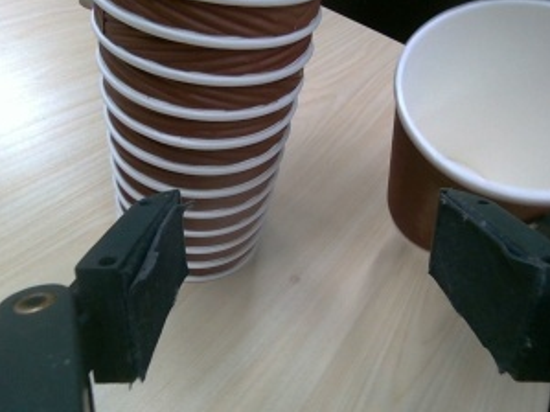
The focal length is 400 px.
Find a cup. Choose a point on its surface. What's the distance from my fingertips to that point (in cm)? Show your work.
Where the fingertips would meet: pixel (304, 218), depth ≈ 11.4 cm
Cup: pixel (528, 80), depth ≈ 17.2 cm
Ahead = object depth - fingertip depth = 17.2 - 11.4 = 5.8 cm
Right of the fingertips ≈ 10.3 cm
Down from the fingertips ≈ -5.6 cm
Total distance = sqrt(ahead^2 + right^2 + down^2) = sqrt(5.8^2 + 10.3^2 + (-5.6)^2) = 13.1 cm
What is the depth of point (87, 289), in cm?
6.8
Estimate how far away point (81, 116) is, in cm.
30.4
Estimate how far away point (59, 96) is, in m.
0.316
